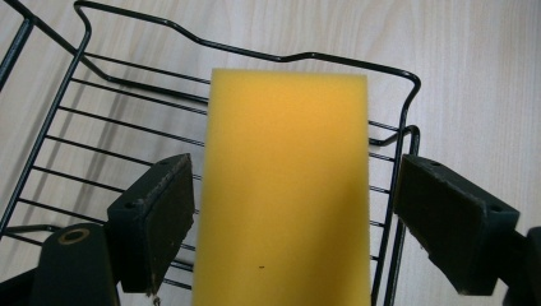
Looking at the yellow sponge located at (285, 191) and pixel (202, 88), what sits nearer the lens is the yellow sponge located at (285, 191).
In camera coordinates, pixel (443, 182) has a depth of 3.0 inches.
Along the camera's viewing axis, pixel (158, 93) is 7.5 inches out.
